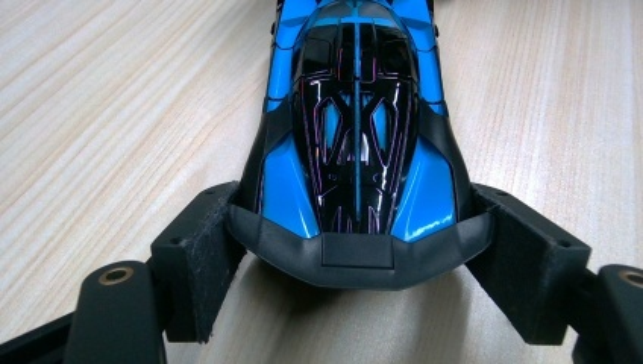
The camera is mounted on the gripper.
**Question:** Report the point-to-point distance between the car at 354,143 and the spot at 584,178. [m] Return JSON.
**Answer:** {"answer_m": 0.099}

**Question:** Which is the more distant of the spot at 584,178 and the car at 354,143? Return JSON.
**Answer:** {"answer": "spot at 584,178"}

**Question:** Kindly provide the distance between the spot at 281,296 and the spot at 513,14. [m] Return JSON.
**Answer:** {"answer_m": 0.175}

